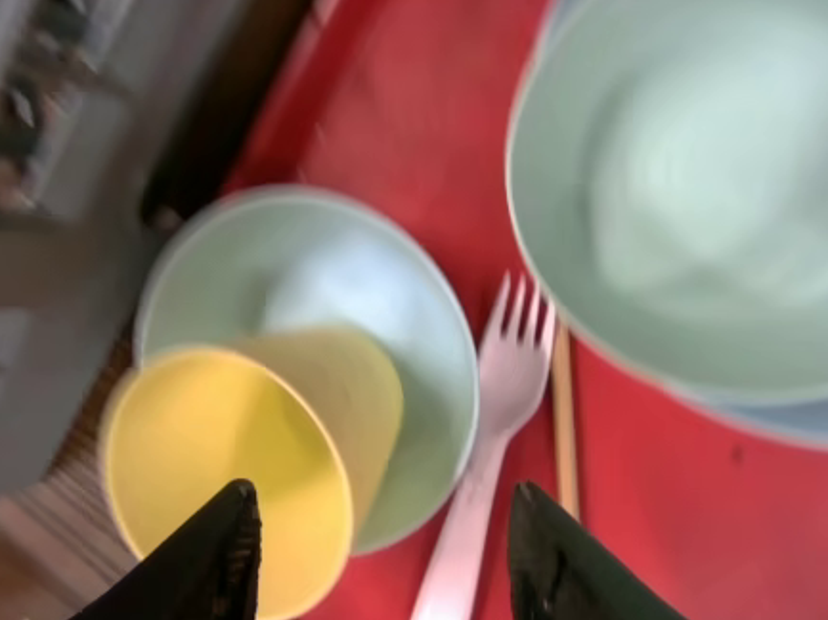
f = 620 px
Sideways and up-down adjustment to point the claw at the red plastic tray at [398, 102], in m? right: 0.005; up: 0.037
what's the side-to-side gap from the fingers to the pale mint-green bowl at [350, 284]
In m, please. left: 0.013
if the hand moves 0.07 meters straight ahead, does it still fall short of the red plastic tray at [398, 102]
(yes/no) Yes.
How far must I push the gripper forward so the fingertips line up with the pale mint-green bowl at [350, 284], in m? 0.138
